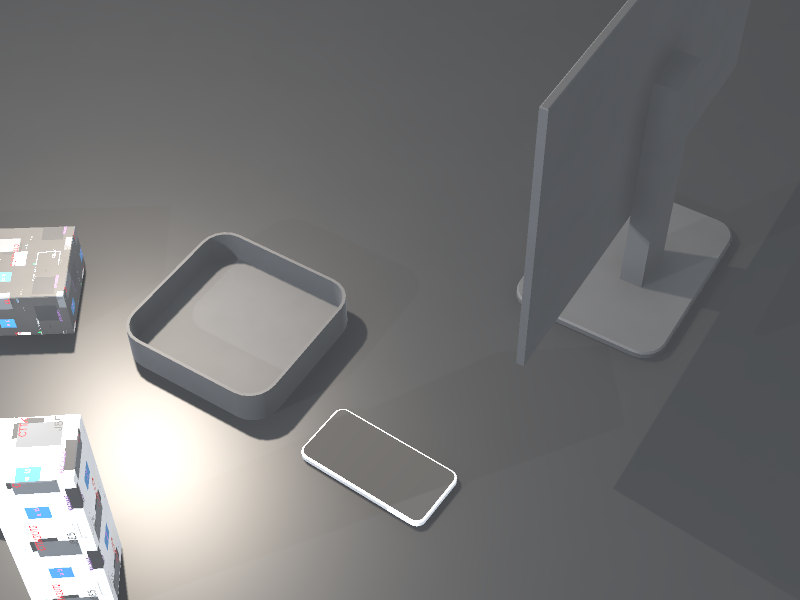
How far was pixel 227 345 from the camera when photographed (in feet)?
4.635

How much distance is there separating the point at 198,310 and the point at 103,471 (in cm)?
21.3

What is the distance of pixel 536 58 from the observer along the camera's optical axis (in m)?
1.718

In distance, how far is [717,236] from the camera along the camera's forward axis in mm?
1499

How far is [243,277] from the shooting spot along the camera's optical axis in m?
1.475

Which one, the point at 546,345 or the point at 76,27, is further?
the point at 76,27

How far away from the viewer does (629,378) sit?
1384 mm

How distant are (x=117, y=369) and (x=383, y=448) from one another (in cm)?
29.2

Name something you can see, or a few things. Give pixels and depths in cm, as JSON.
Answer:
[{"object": "tray", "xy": [238, 325], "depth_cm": 143.0}, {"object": "phone", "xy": [379, 467], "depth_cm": 130.6}]

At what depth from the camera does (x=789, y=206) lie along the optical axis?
1543 mm

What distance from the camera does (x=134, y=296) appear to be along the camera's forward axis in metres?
1.462

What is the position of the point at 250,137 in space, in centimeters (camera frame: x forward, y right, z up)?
(162.6, -17.8, 19.3)

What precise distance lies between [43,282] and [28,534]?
13.95 inches

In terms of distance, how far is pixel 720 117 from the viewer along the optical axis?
5.388 ft

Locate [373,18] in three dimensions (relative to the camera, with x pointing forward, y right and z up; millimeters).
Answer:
(1774, -34, 365)

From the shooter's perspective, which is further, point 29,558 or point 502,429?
point 502,429

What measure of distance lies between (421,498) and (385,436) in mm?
79

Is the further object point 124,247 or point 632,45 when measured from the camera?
point 124,247
